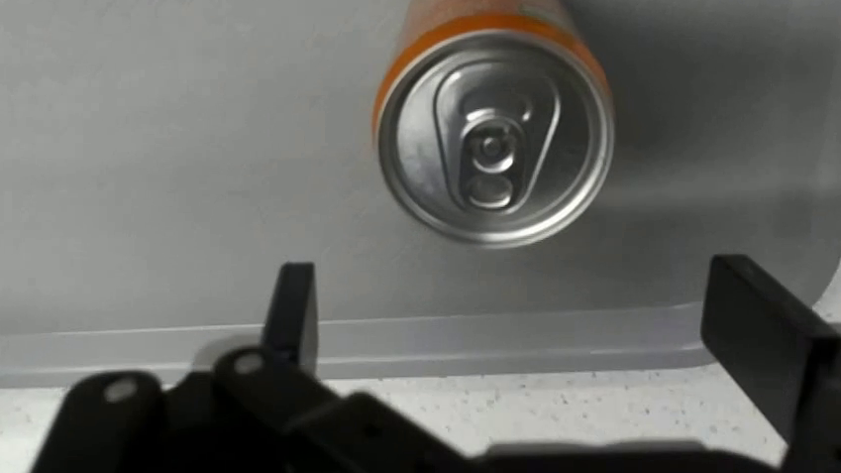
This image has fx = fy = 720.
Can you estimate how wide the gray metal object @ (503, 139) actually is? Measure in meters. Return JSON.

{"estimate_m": 0.053}

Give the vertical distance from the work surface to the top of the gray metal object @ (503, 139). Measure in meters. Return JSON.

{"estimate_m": 0.108}

